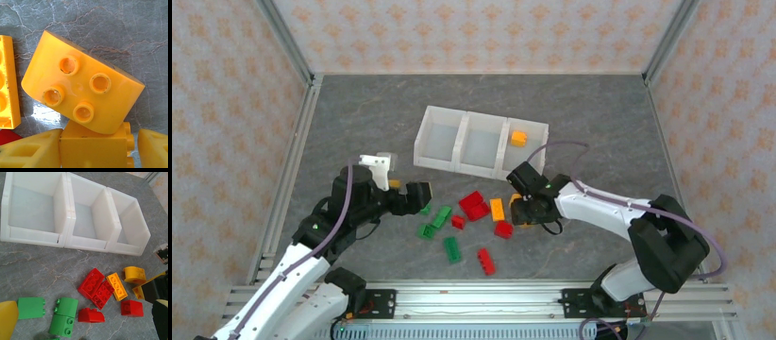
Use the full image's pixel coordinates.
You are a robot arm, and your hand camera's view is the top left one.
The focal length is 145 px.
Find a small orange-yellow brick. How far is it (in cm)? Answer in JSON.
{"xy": [92, 149], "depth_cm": 7.9}
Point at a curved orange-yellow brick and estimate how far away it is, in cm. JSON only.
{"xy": [81, 91], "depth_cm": 6.7}
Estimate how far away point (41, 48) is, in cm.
6.9
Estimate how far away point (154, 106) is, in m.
0.106
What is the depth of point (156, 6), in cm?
9.3
